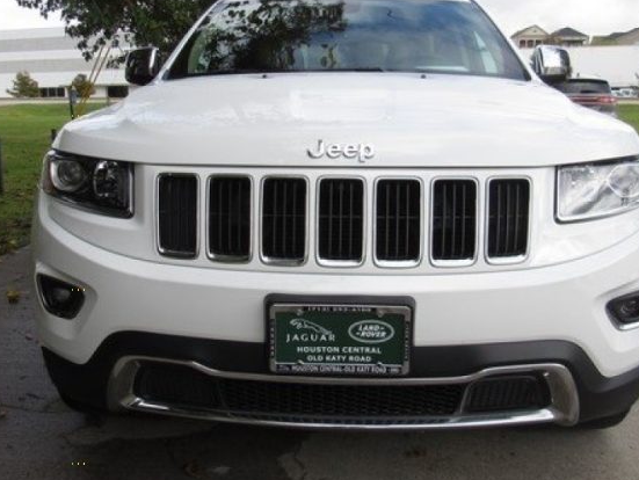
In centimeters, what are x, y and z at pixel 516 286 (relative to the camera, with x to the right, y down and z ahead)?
(56, 13, 208)

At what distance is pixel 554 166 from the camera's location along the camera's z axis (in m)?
2.18

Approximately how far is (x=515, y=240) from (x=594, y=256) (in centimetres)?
24

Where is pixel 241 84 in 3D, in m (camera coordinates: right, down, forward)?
(-0.32, -0.63, 2.90)

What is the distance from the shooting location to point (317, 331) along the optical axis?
2.06 metres

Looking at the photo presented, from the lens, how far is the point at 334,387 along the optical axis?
7.20ft

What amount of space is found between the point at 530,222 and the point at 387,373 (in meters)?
0.62

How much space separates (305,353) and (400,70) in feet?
5.50

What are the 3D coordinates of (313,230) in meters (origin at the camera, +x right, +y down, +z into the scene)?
(-0.02, -0.03, 2.12)

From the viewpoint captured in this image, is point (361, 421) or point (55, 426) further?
point (55, 426)

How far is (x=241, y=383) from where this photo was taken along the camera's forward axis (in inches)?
86.2

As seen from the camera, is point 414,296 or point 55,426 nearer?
point 414,296

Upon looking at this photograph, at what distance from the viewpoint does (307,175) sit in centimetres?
211

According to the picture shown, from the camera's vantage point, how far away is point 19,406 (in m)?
3.13

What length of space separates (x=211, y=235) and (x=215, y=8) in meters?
2.37

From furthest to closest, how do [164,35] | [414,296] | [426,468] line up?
[164,35], [426,468], [414,296]

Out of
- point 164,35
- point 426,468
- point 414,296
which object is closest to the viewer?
point 414,296

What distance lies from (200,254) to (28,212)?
6.48m

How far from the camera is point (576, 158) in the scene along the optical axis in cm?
221

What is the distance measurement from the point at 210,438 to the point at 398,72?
5.73 feet

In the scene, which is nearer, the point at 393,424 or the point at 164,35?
the point at 393,424

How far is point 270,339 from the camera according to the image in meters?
2.07

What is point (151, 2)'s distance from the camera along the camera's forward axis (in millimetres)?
10211
